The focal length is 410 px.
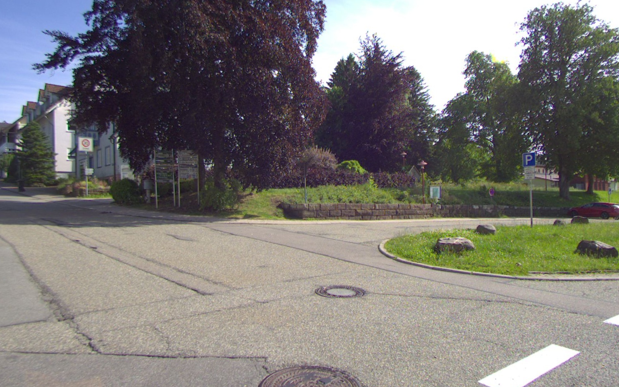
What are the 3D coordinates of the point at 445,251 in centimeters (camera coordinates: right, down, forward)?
(315, 130, 962)

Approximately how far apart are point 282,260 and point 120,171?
22.1 m

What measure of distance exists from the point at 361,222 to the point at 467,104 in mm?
59600

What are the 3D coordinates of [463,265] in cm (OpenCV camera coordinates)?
(325, 146, 877)

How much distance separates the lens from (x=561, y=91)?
124ft

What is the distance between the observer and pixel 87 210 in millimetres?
18682

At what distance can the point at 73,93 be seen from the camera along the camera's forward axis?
65.1ft

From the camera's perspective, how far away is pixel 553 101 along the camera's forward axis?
4139 cm

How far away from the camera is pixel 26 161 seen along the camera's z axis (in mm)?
41171

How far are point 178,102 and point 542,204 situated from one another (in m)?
35.9

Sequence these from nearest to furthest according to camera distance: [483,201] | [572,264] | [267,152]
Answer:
[572,264], [267,152], [483,201]

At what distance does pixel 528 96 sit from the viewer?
39.4m

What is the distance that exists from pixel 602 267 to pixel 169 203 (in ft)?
58.3

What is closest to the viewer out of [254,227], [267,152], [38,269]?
[38,269]

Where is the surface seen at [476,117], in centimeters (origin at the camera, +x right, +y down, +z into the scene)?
(2804, -1232, 6983)

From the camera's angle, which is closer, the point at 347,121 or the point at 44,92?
the point at 44,92

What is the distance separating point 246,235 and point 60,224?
251 inches

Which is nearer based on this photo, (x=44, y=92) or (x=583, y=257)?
(x=583, y=257)

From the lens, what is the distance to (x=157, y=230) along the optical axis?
42.5 feet

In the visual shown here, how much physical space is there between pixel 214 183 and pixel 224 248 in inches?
488

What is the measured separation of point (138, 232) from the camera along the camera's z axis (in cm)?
1242

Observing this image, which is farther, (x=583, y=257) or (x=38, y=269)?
(x=583, y=257)

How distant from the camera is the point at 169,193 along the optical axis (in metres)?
23.8
